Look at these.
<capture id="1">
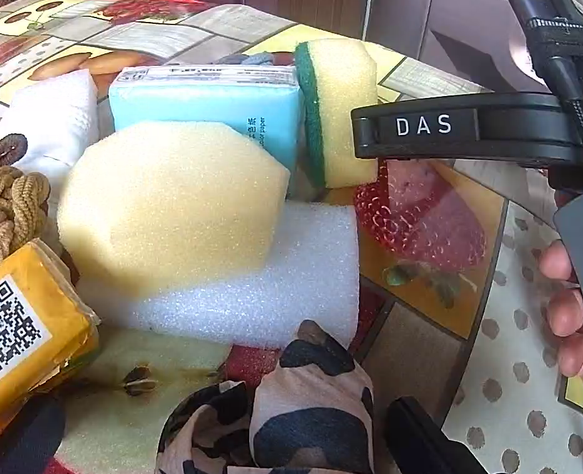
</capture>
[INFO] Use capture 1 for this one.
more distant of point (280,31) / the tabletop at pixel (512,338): point (280,31)
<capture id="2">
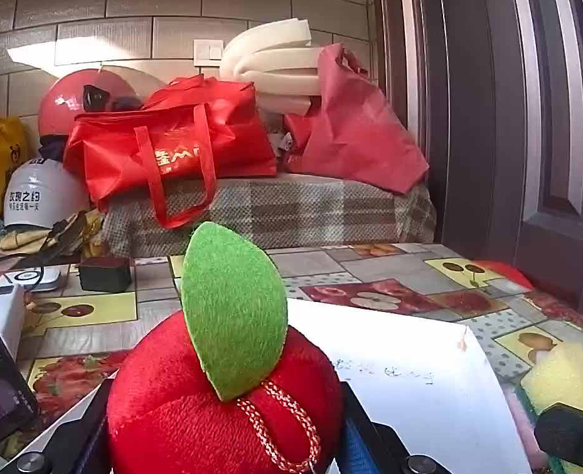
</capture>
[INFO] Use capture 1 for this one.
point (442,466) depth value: 7.3 cm
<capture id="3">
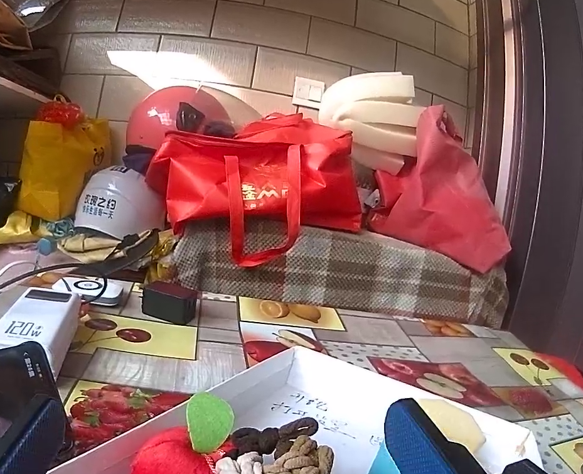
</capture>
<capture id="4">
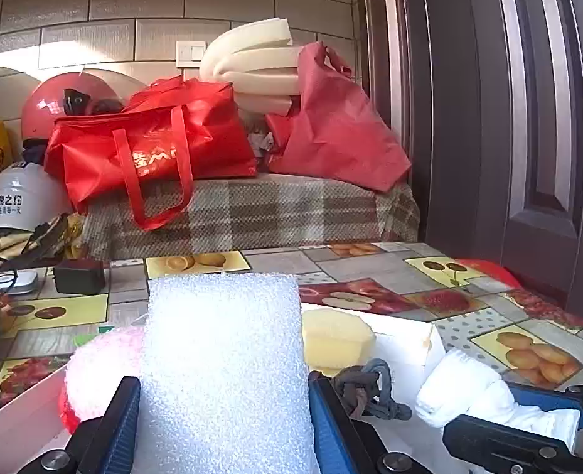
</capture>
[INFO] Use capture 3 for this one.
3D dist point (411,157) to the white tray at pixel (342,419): 69.7 cm
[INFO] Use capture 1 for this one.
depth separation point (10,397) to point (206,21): 23.9 cm
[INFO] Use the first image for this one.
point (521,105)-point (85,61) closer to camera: point (521,105)
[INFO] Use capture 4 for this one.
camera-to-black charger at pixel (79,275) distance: 45.7 cm
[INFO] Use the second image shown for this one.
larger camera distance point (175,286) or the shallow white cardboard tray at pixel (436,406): point (175,286)
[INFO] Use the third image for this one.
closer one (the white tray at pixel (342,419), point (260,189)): the white tray at pixel (342,419)
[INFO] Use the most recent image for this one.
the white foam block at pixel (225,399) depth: 10.2 cm
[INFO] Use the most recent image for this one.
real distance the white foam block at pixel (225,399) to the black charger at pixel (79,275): 44.0 cm
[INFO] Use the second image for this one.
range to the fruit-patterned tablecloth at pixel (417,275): 60.4 cm
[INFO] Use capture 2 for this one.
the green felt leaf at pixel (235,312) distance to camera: 8.6 cm
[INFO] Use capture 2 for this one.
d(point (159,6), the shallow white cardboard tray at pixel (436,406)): 114.3 cm
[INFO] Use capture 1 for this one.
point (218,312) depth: 11.0 cm
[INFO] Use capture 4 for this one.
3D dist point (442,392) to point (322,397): 7.1 cm
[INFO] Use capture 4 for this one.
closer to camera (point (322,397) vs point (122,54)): point (322,397)
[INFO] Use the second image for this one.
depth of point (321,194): 81.6 cm
